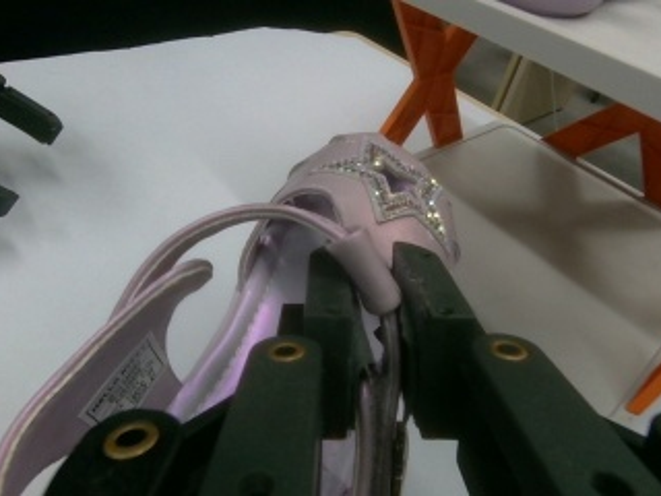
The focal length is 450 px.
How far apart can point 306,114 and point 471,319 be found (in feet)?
1.321

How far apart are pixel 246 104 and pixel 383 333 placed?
404mm

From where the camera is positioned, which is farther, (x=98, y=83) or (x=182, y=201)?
(x=98, y=83)

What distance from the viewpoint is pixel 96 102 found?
1.367 ft

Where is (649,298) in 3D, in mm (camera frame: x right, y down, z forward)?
(224, 36, 315)

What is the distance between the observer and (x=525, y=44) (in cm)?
18.0

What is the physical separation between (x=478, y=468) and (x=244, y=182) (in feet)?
1.048

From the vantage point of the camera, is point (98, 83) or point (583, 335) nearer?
point (583, 335)

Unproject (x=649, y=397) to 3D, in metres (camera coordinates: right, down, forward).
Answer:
(0.173, 0.081, 0.243)

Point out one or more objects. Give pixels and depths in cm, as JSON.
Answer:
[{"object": "held sandal", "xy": [345, 238], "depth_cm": 9.5}]

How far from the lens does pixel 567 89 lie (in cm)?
186.8

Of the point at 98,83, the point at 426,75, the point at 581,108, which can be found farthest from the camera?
the point at 581,108

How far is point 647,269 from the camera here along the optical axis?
0.336m

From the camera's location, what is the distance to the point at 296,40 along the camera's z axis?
22.58 inches

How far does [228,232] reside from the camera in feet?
1.051

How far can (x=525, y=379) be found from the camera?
6.3 centimetres

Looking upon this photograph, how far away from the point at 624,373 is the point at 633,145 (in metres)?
2.134

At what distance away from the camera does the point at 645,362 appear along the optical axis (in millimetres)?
275
